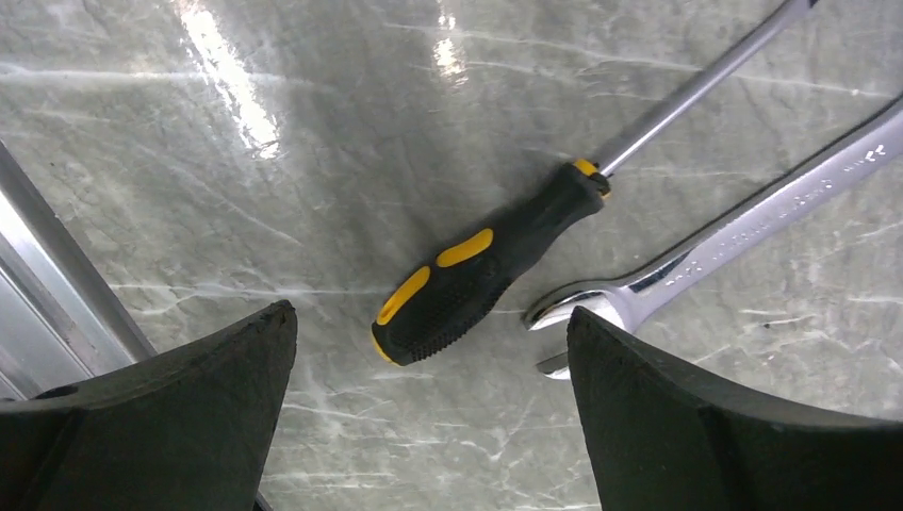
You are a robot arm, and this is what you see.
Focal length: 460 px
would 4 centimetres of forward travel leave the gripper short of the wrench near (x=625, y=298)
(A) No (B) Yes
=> A
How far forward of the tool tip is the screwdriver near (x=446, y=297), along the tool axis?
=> 1.0 centimetres
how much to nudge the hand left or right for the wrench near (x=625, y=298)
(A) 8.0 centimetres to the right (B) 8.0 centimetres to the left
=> A
